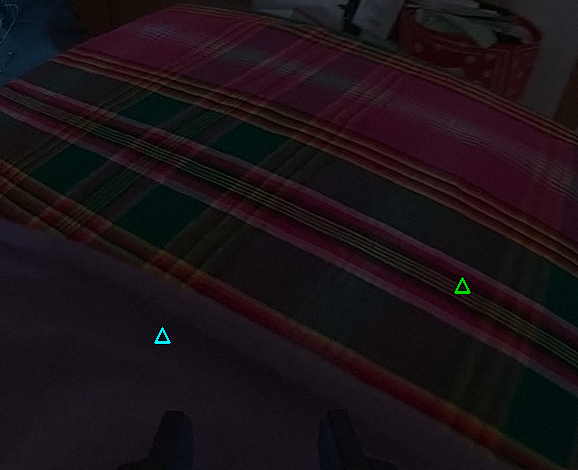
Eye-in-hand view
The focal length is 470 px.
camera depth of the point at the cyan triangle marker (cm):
16.3
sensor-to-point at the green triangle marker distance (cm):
21.1
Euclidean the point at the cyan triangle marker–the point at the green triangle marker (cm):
13.8
